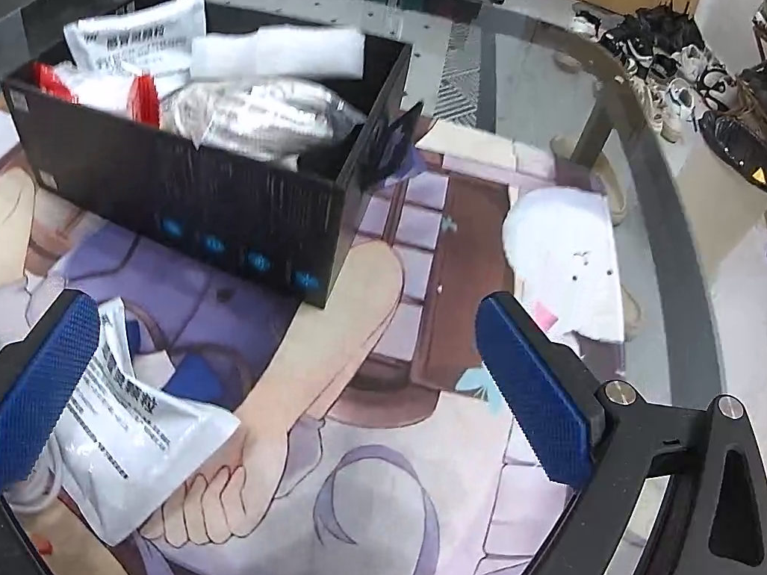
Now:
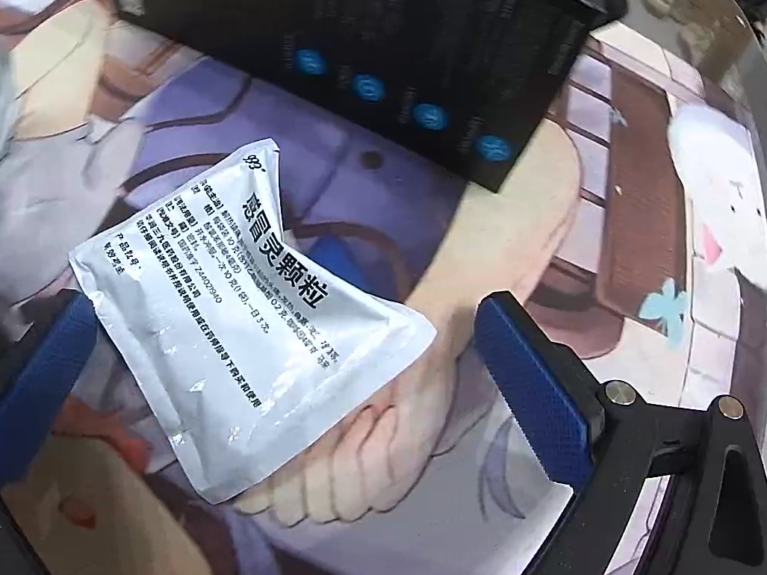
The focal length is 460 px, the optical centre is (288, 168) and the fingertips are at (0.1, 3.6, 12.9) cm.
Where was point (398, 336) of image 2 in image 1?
[207, 428]
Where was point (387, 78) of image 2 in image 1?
[224, 237]
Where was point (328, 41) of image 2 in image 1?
[181, 213]
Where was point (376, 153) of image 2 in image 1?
[228, 289]
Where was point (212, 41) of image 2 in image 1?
[108, 209]
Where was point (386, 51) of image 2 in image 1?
[218, 220]
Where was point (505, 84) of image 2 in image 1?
[298, 240]
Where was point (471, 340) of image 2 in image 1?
[298, 419]
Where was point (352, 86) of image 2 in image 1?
[205, 243]
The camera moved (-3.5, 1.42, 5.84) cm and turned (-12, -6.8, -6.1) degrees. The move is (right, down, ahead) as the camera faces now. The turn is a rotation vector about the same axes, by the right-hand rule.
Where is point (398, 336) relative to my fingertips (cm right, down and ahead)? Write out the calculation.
Match in image 1: (207, 428)
Lens distortion: too large to triangulate
Estimated depth ≈ 10.3 cm
Right of the camera ≈ 2.6 cm
Down from the camera ≈ 4.0 cm
From the fingertips = (right, down, depth) − fingertips = (2.6, 4.0, 10.3) − (0.1, 3.6, 12.9) = (2.5, 0.4, -2.6) cm
Between the fingers? maybe
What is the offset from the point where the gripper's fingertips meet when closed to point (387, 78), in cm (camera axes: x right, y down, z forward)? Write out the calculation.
Match in image 1: (224, 237)
Lens distortion: small
With the camera's turn undone = (224, 237) rotated by (12, 6.8, 6.1) degrees = (278, 136)
Parallax in x = 278 − 387 = -109 px
Pixels from centre = 278 − 288 = -10 px
Depth = (focal length × move right − pixels from centre × move ahead) / parallax = (460 × (-3.5) − (-10) × 5.84) / (-109) = (-1610 − (-58.4)) / (-109) = -1551.6 / (-109) = 14.2 cm
Right of the camera = (x − centre x) × depth / focal length = (387 − 288) × 14.2 / 460 = 3.1 cm
Down from the camera = (y − centre y) × depth / focal length = (78 − 168) × 14.2 / 460 = -2.8 cm
From the fingertips = (right, down, depth) − fingertips = (3.1, -2.8, 14.2) − (0.1, 3.6, 12.9) = (3.0, -6.4, 1.3) cm
Between the fingers? no
